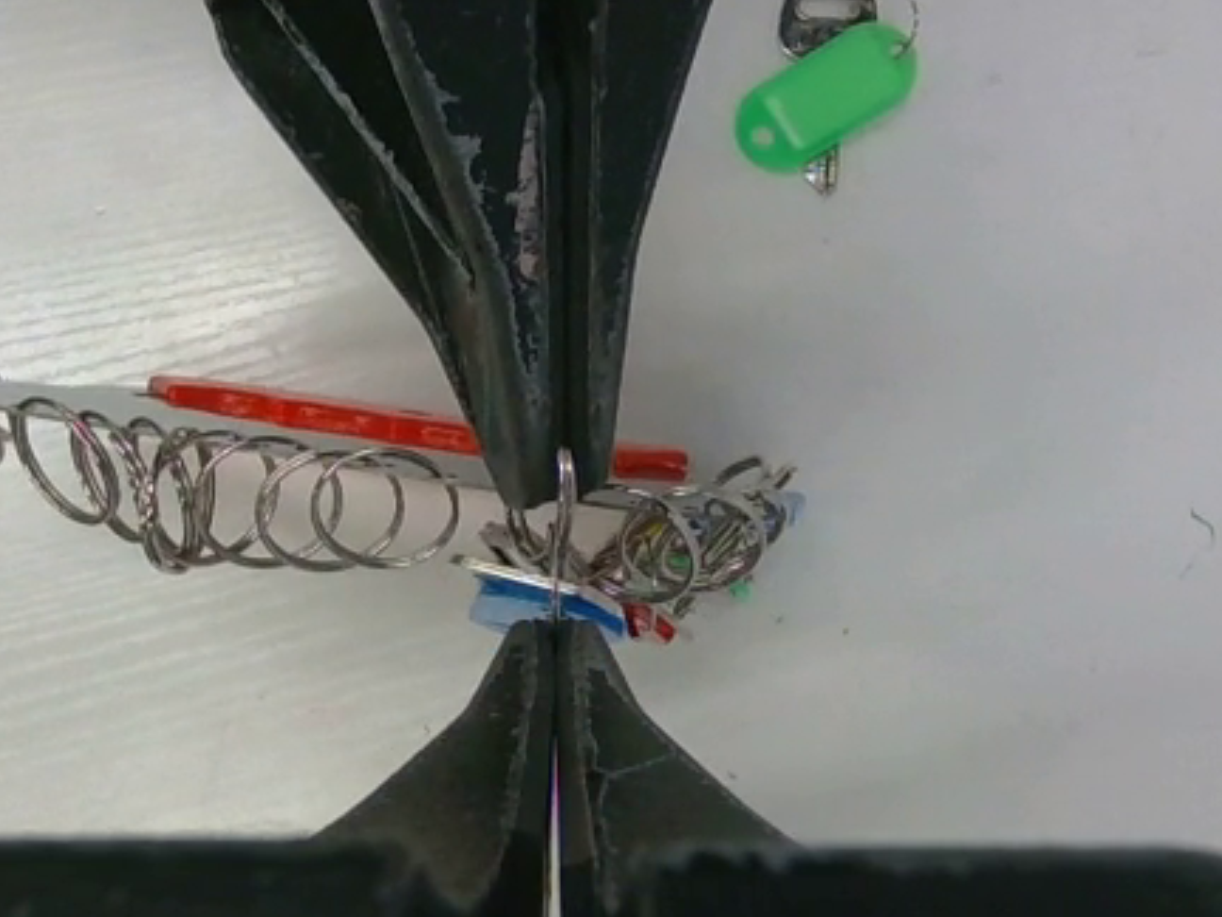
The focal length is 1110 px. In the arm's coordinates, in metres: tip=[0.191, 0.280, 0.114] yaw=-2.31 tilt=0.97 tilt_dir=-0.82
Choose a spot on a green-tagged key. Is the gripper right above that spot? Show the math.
Green-tagged key: at (850, 80)
Going straight down, the gripper lands at: (503, 624)
Offset right in the picture ≈ 0.080 m
Offset up in the picture ≈ 0.129 m
Picture right, in the arm's axes = (cos(yaw), sin(yaw)) = (cos(-2.31), sin(-2.31)) = (-0.674, -0.739)
Picture up, in the arm's axes = (-sin(yaw), cos(yaw)) = (0.739, -0.674)
Move = offset right · picture right + offset up · picture up = 0.080 · (-0.674, -0.739) + 0.129 · (0.739, -0.674) = (0.041, -0.146) m
Goal = tip + move = (0.191, 0.280) + (0.041, -0.146) = (0.232, 0.134) m
Length of the move = √(0.041² + (-0.146)²) = 0.152 m
Lined up (within 0.02 m)? 0.152 ≥ 0.02, so no
